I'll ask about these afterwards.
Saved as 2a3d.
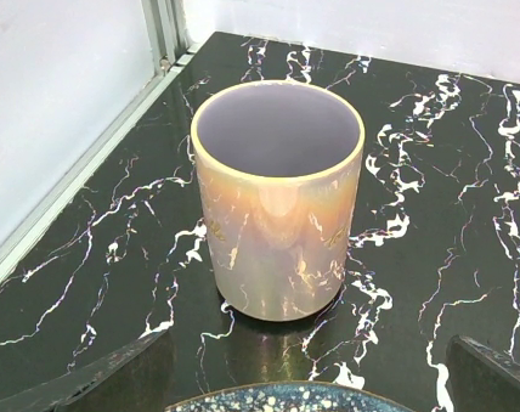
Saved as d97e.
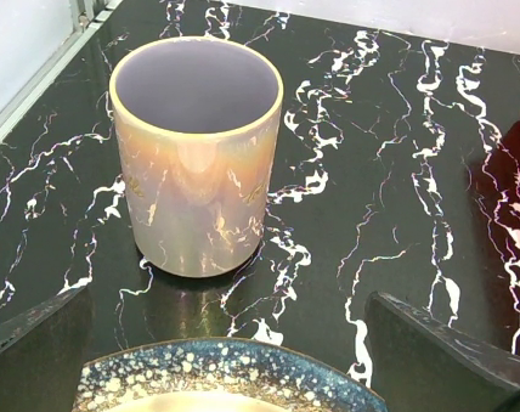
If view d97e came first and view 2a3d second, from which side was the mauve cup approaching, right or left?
Left.
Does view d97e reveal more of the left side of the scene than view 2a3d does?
No.
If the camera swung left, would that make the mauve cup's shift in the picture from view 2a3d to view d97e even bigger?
No.
